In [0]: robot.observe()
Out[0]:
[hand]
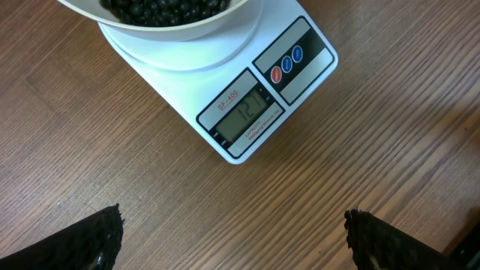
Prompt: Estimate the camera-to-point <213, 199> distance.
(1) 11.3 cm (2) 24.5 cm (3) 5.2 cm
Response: (2)

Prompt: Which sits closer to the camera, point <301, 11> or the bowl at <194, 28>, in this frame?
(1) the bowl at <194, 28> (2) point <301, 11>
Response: (1)

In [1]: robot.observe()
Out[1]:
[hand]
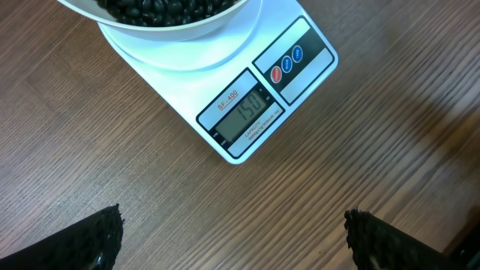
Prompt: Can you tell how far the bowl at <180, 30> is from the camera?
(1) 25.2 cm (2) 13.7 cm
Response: (2)

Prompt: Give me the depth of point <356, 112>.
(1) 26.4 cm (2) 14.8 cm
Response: (1)

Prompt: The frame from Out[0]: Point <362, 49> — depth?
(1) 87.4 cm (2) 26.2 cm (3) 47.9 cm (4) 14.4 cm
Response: (2)

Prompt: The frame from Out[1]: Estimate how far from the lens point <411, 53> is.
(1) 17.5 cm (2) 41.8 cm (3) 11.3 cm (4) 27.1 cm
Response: (4)

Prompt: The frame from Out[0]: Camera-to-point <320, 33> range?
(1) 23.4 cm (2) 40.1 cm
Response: (1)

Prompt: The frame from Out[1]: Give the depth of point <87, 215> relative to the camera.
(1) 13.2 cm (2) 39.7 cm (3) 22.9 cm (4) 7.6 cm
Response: (3)

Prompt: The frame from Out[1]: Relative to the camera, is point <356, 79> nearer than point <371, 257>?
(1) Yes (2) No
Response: (2)

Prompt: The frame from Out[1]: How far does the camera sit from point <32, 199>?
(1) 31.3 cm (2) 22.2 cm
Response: (2)

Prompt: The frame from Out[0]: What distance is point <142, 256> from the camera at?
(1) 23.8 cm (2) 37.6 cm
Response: (1)

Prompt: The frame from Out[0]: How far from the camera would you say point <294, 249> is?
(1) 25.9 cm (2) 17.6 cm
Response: (1)

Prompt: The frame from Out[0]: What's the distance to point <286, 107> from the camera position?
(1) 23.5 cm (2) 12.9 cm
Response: (1)

